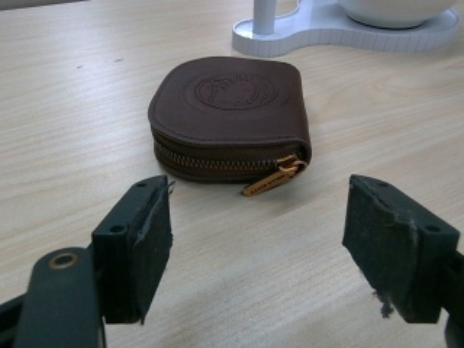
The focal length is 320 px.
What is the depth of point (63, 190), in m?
0.16
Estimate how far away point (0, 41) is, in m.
0.31
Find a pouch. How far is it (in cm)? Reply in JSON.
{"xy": [231, 118], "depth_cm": 16.3}
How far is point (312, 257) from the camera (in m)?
0.14
